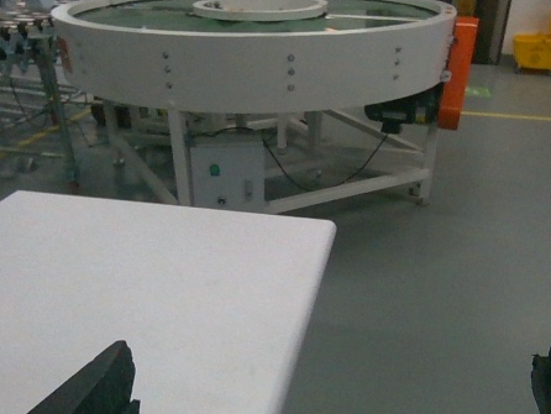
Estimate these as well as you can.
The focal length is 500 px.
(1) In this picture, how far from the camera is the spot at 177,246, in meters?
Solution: ~0.624 m
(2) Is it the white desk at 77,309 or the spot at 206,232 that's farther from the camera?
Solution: the spot at 206,232
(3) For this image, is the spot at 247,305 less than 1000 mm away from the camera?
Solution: yes
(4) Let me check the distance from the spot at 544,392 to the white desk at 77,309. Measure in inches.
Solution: ~19.8 in
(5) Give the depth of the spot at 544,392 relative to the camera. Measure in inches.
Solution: ~3.9 in
